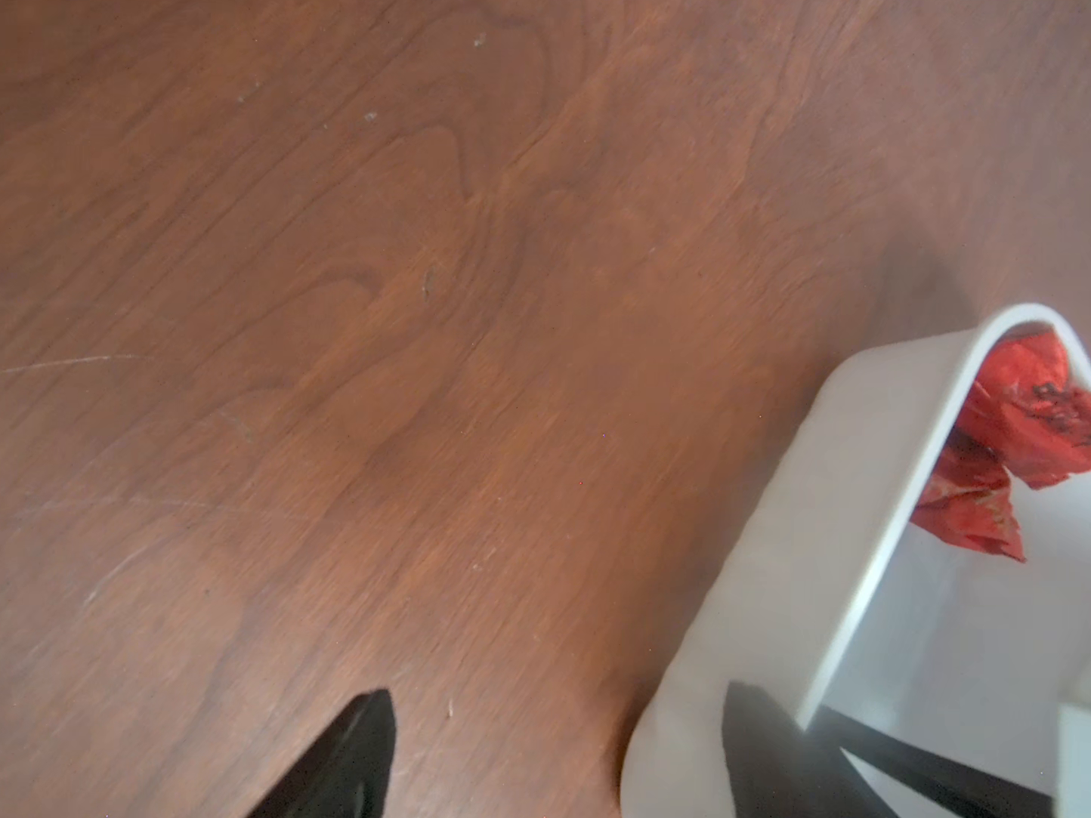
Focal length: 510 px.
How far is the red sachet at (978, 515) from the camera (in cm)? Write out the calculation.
True size ≈ 3.8 cm
Opposite edges: (964, 547), (1001, 465)
Apparent size = sqrt((1001 - 964)^2 + (547 - 465)^2) = 90 px
Depth = focal length * true size / apparent size = 510 * 3.8 / 90 = 21.5 cm
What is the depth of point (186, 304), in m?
0.131
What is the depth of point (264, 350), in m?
0.138
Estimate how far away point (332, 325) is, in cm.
14.4
